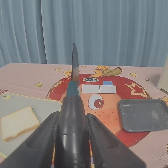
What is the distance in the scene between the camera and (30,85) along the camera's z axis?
361mm

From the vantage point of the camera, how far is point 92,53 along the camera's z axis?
986 millimetres

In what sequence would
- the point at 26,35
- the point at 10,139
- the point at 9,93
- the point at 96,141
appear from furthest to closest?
the point at 26,35
the point at 9,93
the point at 10,139
the point at 96,141

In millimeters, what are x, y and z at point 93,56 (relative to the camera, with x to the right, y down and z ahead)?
(106, -296, 1001)

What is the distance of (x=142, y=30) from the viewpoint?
0.80m

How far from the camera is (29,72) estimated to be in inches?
17.99

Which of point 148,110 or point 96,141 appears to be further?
point 148,110

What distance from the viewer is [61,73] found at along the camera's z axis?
45.7cm

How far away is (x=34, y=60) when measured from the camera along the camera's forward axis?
109.3 centimetres

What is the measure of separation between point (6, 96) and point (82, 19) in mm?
901

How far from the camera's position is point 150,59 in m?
0.95

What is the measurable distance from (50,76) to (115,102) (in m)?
0.30

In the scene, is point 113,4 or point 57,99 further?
point 113,4

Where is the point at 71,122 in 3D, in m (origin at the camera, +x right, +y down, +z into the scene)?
(-0.009, 0.030, 0.073)

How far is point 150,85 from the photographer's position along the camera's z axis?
35.6cm

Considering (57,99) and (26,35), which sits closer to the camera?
(57,99)

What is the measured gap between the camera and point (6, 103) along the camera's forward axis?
261mm

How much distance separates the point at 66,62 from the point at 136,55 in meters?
0.78

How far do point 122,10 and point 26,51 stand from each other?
1.24 meters

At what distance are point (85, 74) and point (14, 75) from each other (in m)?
0.38

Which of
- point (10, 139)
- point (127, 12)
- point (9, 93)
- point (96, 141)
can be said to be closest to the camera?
point (96, 141)

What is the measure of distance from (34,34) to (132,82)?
1068mm

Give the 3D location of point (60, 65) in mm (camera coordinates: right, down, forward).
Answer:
(-138, -110, 541)
